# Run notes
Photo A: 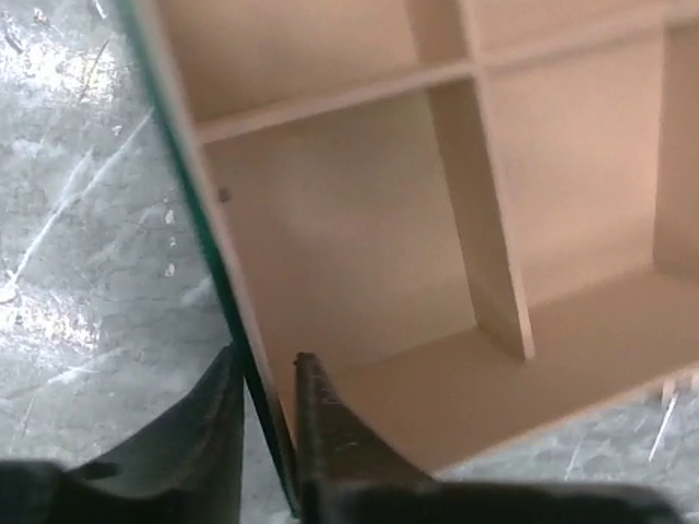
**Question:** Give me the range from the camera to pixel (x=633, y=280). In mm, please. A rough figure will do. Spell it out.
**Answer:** Two hundred five millimetres.

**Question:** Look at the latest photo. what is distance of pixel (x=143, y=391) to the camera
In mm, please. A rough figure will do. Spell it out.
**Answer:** One hundred seventy-seven millimetres.

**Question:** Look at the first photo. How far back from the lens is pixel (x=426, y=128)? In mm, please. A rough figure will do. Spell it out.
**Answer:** One hundred seventy-six millimetres.

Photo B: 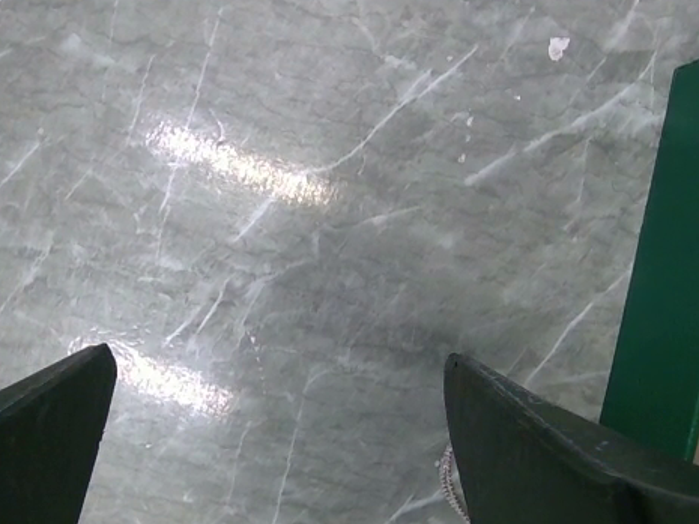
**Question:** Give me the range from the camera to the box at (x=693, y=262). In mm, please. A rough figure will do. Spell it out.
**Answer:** Two hundred thirty-two millimetres.

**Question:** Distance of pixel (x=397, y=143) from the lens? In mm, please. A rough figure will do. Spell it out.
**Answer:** Two hundred fifty-nine millimetres.

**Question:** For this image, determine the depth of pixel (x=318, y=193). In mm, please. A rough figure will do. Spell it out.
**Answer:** Two hundred fifty-seven millimetres.

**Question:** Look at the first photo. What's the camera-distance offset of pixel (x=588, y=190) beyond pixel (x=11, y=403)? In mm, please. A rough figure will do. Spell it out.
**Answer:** Twenty-eight millimetres.

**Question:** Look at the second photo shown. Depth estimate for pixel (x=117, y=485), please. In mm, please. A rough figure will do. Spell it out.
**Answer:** Two hundred fifty-six millimetres.

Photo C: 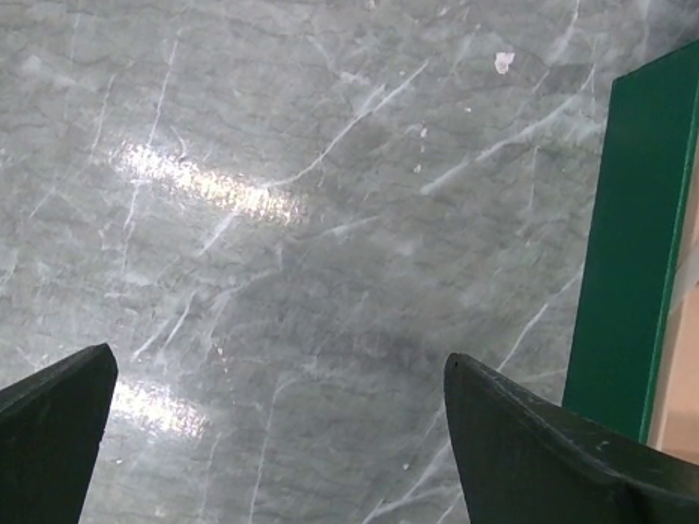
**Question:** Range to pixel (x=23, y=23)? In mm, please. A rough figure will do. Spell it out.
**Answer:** Two hundred forty-five millimetres.

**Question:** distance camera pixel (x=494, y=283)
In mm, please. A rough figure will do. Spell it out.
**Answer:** Two hundred seventy-six millimetres.

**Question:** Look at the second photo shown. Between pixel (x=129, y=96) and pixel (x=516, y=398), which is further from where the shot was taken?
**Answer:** Pixel (x=129, y=96).

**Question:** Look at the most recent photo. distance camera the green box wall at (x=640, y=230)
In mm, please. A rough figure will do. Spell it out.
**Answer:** Two hundred forty-four millimetres.

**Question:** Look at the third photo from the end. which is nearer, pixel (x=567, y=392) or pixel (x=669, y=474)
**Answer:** Pixel (x=567, y=392).

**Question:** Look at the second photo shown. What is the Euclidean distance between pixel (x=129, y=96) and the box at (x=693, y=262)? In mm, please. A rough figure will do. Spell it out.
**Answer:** Two hundred thirty-five millimetres.

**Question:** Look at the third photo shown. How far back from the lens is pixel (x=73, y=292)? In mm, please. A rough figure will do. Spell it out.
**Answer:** Two hundred fifty millimetres.

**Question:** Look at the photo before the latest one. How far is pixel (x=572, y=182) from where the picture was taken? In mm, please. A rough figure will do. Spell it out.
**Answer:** Two hundred sixty-six millimetres.

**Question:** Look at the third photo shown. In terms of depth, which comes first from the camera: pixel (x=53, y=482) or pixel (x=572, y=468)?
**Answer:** Pixel (x=572, y=468).

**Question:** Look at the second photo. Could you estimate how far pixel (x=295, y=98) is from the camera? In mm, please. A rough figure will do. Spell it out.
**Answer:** Two hundred fifty-four millimetres.

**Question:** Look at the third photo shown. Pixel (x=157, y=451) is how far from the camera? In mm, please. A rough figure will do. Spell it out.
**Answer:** Two hundred fifty-six millimetres.

